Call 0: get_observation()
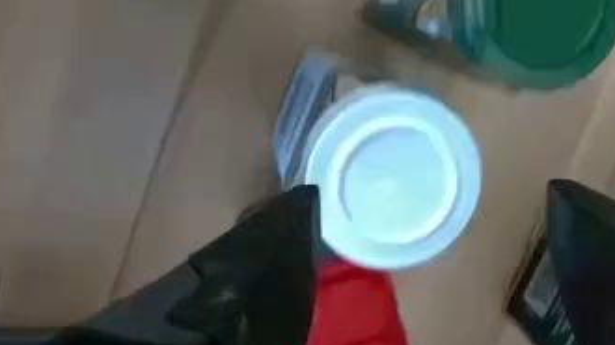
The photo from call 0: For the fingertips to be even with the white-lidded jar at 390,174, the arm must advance 2.7 cm.
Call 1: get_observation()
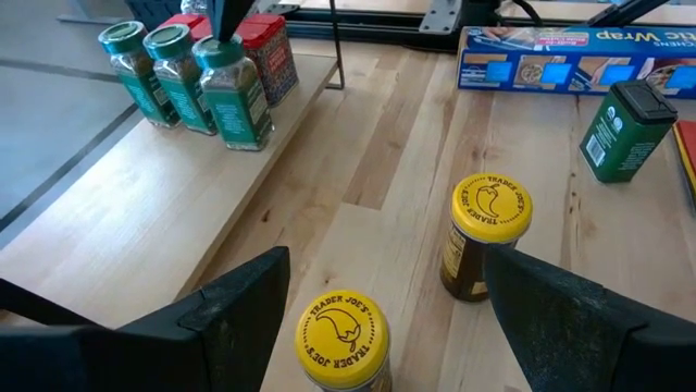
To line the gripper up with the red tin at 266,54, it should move 10.2 cm left and 7.3 cm up.
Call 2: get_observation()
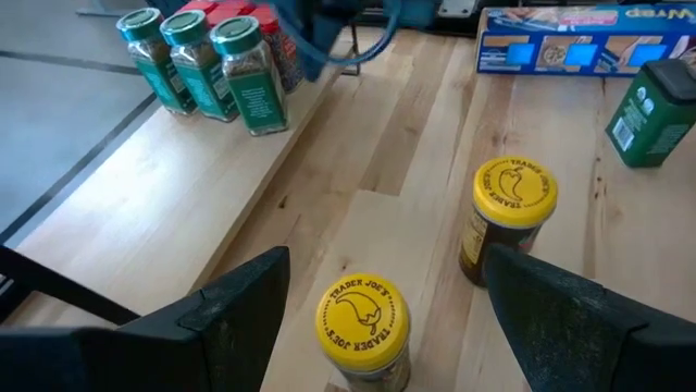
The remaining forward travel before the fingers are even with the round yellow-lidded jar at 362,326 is 4.5 cm.
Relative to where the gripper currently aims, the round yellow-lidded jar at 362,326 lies 0.4 cm left and 6.2 cm down.
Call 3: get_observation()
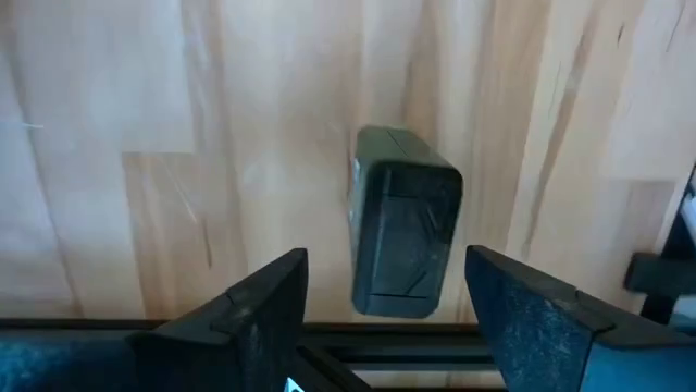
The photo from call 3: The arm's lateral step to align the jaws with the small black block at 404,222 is 0.7 cm right.
